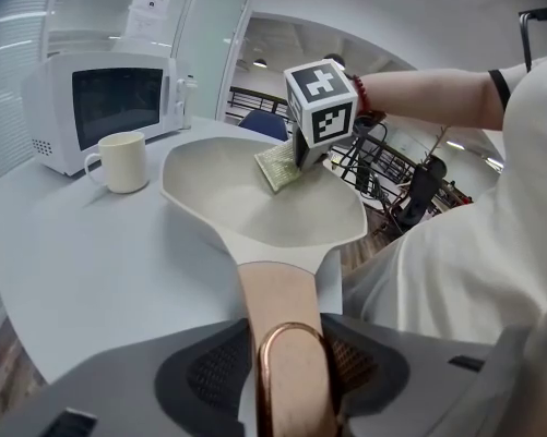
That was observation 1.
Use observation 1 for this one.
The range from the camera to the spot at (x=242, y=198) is 13 inches.
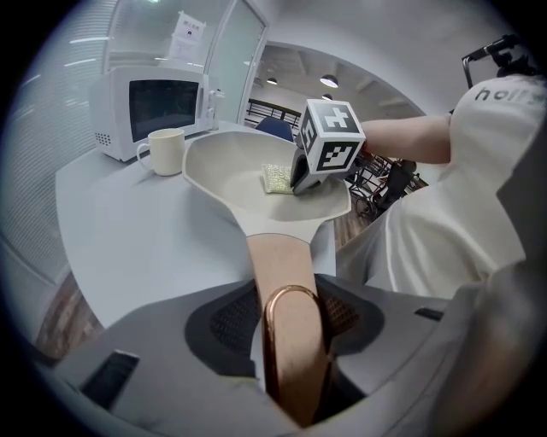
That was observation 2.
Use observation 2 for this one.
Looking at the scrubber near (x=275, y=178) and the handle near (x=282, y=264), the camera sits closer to the handle.
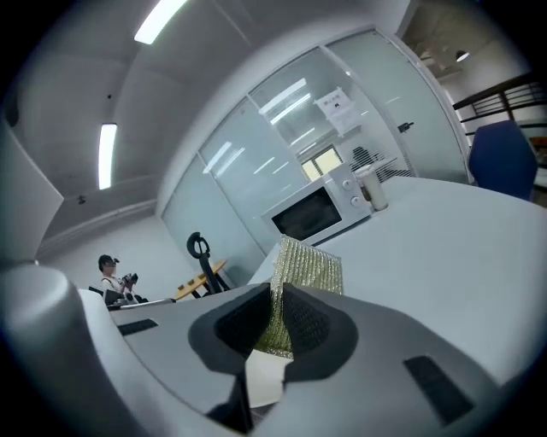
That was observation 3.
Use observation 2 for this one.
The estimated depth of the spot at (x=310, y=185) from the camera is 10 inches.
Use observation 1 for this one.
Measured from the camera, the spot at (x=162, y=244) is 8 inches away.
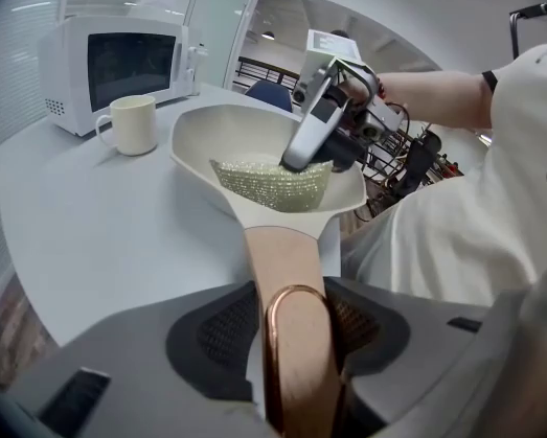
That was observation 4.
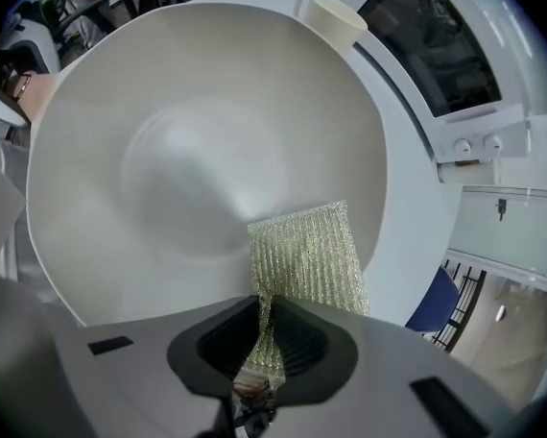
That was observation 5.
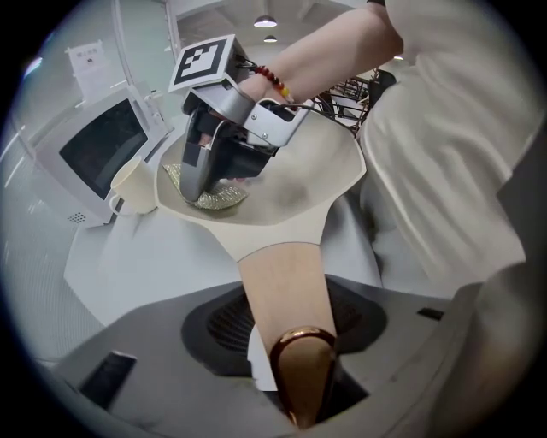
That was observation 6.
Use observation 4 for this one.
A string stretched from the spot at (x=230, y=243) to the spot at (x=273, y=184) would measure 4 inches.
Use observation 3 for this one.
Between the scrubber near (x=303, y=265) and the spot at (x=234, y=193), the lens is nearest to the scrubber near (x=303, y=265).
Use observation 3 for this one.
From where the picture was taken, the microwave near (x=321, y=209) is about 19 inches away.
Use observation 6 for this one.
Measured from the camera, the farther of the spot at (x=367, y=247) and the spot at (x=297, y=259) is the spot at (x=367, y=247).
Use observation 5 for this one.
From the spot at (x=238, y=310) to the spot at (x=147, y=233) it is 5 inches.
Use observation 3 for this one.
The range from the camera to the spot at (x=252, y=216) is 67 inches.
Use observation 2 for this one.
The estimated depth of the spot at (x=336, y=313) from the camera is 3 inches.
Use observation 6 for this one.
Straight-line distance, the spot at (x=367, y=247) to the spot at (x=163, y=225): 13 inches.
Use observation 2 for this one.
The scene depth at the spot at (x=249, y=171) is 13 inches.
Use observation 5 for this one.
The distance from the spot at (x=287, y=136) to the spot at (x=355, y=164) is 3 inches.
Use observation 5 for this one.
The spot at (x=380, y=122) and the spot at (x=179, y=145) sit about 8 inches from each other.
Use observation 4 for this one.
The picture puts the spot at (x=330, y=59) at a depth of 4 inches.
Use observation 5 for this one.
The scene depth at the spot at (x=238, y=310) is 3 inches.
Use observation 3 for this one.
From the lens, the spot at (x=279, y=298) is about 4 inches away.
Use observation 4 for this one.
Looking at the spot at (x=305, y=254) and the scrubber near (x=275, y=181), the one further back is the scrubber near (x=275, y=181).
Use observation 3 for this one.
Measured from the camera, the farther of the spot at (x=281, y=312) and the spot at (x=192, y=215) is the spot at (x=192, y=215).
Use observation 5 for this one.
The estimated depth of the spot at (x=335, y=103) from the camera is 4 inches.
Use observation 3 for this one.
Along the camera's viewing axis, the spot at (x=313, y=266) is 5 inches out.
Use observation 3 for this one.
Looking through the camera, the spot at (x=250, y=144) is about 57 inches away.
